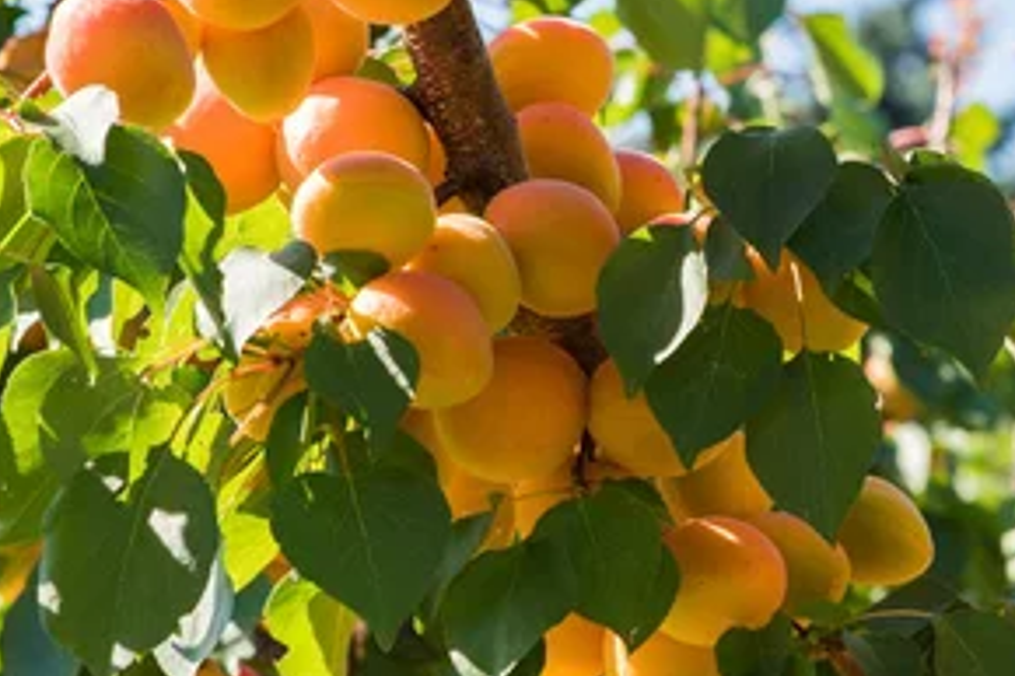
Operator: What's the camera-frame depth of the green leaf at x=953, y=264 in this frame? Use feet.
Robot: Roughly 3.7 ft
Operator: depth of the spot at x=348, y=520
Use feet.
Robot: Roughly 3.7 ft
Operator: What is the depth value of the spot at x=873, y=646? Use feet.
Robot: Roughly 4.0 ft
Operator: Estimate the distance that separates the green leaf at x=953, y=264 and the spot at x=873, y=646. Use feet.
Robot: Roughly 0.4 ft
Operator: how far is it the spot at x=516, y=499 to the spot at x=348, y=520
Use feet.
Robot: Roughly 0.3 ft
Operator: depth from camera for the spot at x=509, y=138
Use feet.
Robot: Roughly 4.2 ft
